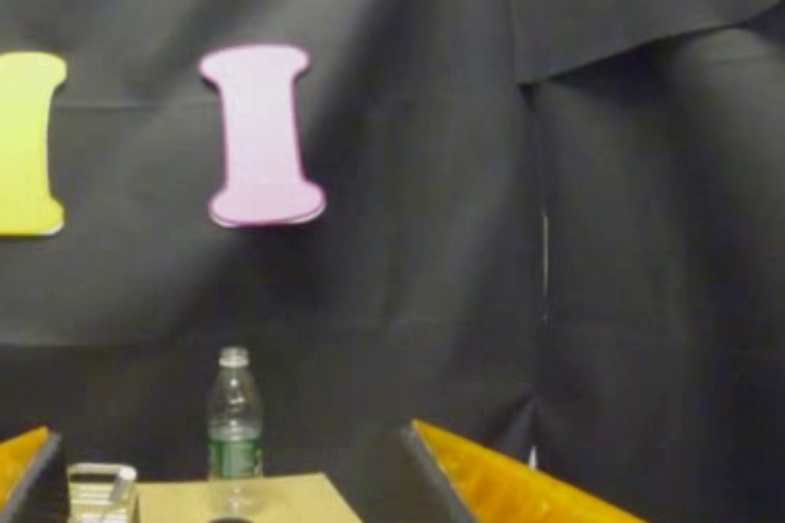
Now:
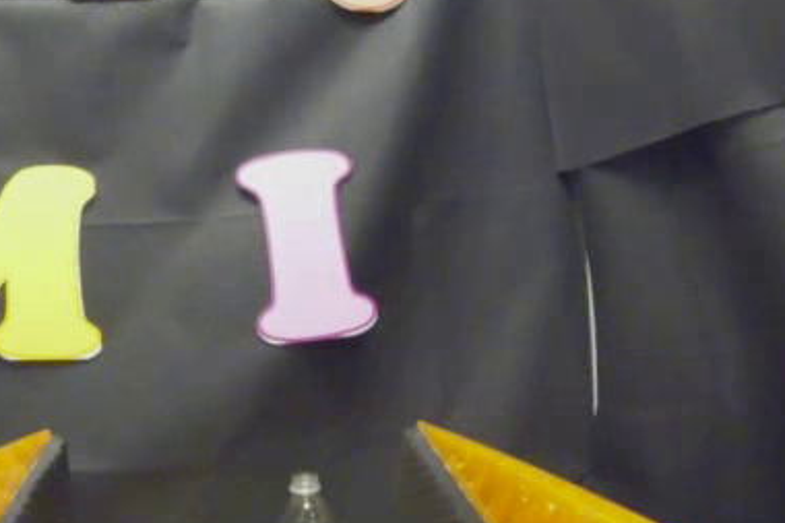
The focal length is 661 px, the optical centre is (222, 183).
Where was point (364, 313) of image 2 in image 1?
[313, 200]
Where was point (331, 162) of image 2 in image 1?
[290, 56]
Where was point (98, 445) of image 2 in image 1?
[50, 319]
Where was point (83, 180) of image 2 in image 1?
[55, 67]
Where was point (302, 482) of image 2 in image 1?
[232, 355]
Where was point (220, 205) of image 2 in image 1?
[182, 93]
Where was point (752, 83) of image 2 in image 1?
[703, 3]
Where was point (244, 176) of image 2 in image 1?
[207, 67]
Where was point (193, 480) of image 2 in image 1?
[139, 356]
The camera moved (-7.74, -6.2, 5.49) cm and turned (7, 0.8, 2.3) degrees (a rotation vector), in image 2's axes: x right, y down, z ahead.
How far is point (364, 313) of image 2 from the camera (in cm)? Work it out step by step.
In image 1: (313, 200)
Lens distortion: too large to triangulate
Estimated depth ≈ 91.1 cm
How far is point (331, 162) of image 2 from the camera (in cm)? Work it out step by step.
In image 1: (290, 56)
Lens distortion: too large to triangulate
Estimated depth ≈ 97.3 cm
